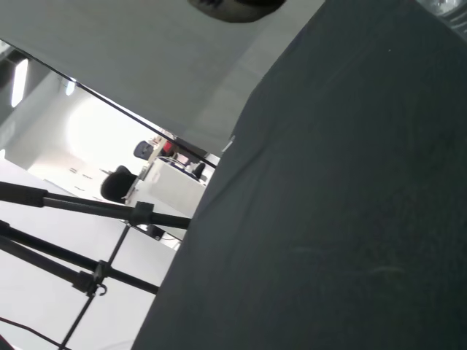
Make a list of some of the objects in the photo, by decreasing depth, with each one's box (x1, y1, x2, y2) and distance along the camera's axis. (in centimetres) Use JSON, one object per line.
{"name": "black office chair", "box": [134, 141, 154, 160], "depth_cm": 690.4}
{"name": "black office chair", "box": [101, 166, 137, 203], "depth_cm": 341.8}
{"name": "black office chair", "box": [192, 163, 206, 180], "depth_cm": 330.5}
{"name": "white desk", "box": [126, 159, 206, 239], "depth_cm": 267.0}
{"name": "black tripod", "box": [0, 182, 190, 350], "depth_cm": 90.6}

